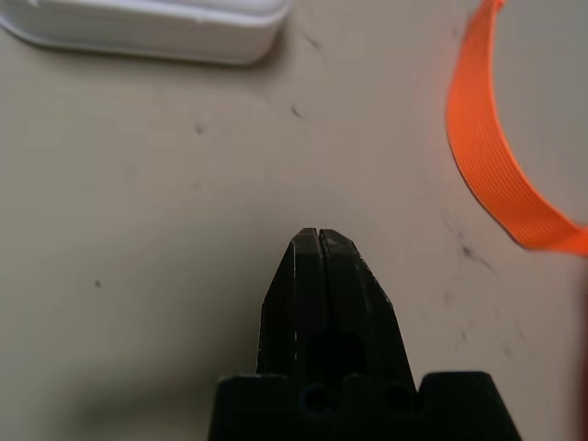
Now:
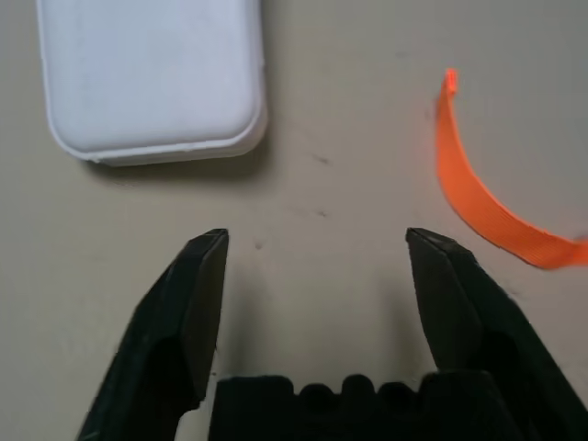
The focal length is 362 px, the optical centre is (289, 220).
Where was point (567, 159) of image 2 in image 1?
[586, 133]
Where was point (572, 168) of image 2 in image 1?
out of view
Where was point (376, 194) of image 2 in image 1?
[370, 112]
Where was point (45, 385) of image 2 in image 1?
out of view
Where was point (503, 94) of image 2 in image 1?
[544, 36]
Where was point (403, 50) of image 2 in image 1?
out of view
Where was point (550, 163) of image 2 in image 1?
[569, 132]
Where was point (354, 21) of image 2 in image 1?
out of view
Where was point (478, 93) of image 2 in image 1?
[518, 25]
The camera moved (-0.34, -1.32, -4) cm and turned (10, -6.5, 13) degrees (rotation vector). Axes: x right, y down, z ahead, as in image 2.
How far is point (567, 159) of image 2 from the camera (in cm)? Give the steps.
In image 1: (586, 133)
Lens distortion: small
Without the rotation = (586, 133) rotated by (-10, 6.5, -13) degrees = (623, 120)
Parallax in x = 623 - 567 = 56 px
Pixels from centre = 623 - 289 = 334 px
Depth = (focal length * move right - pixels from centre * move ahead) / parallax = (362 * (-0.34) - 334 * (-4)) / 56 = (-123.08 - (-1336)) / 56 = 1212.92 / 56 = 21.7 cm
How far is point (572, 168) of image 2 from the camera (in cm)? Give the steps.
In image 1: out of view, so can't triangulate
Depth by eye: about 21.6 cm
